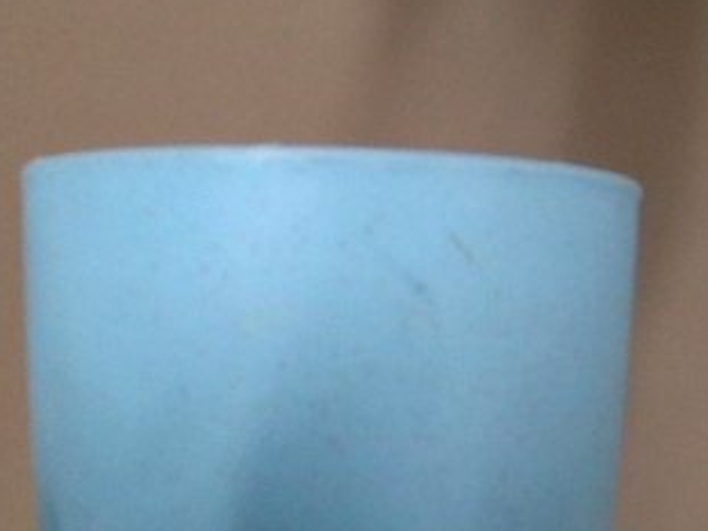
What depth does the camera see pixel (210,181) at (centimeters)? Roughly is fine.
8
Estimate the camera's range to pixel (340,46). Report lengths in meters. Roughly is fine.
0.46
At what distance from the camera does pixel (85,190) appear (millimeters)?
91
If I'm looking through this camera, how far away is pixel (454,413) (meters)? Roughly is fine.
0.09
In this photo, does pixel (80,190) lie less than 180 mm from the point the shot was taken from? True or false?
True.
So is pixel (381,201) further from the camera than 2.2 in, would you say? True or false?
True.
